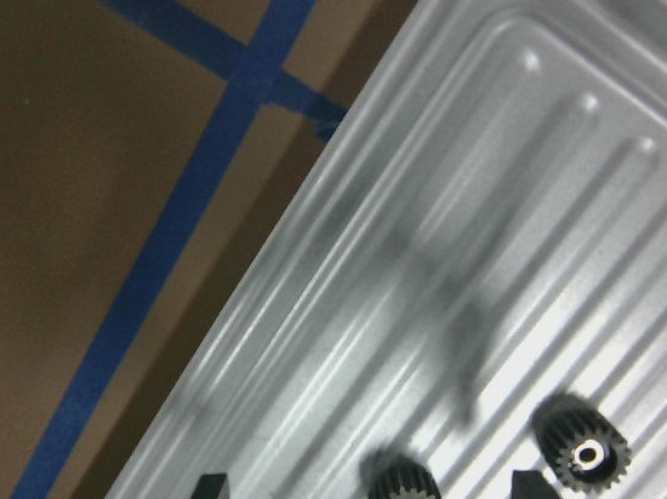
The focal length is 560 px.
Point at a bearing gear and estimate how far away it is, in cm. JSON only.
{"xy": [583, 448], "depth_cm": 15.6}
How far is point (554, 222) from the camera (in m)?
0.15
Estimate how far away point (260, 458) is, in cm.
16.7
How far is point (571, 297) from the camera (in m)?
0.15
